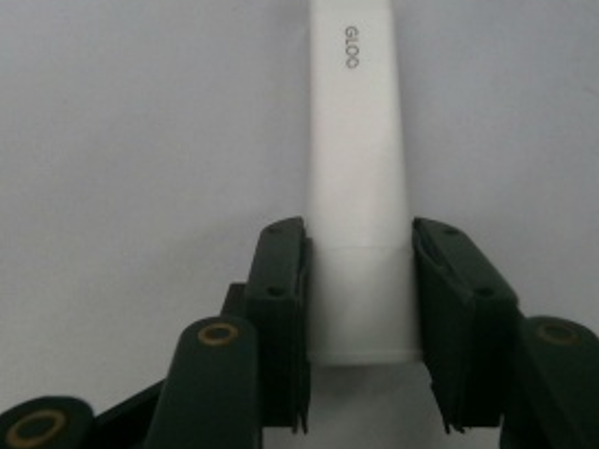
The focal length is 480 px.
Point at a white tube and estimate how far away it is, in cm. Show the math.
Location: (362, 291)
Edge pixels: (310, 167), (403, 166)
Size in pixels = √((403 - 310)² + (167 - 166)²) = 93 px
Physical size ≈ 1.7 cm
Depth = focal length · physical size / size in pixels = 480 · 1.7 / 93 = 8.8 cm
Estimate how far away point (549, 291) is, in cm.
11.2
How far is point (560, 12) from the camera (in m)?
0.129
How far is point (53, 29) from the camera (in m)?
0.128
